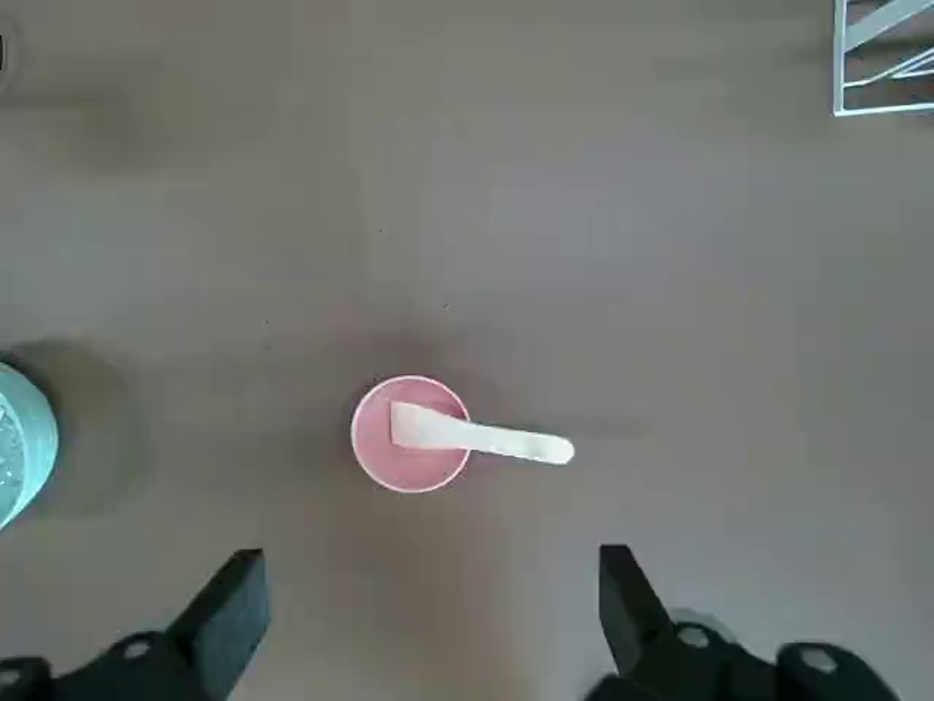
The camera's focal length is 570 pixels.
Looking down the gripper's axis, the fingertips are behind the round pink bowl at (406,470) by 16.5 inches.
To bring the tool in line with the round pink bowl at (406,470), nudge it left.
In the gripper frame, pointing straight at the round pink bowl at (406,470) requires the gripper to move down.
